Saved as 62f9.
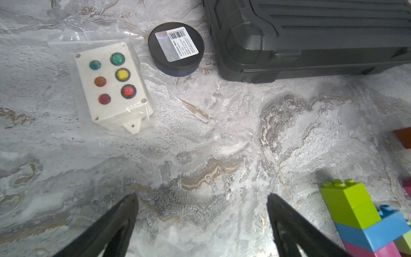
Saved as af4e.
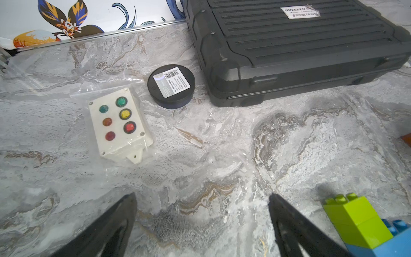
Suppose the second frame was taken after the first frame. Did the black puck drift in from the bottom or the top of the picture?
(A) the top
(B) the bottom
A
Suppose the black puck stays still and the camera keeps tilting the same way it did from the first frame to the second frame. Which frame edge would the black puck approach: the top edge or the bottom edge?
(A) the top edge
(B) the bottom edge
B
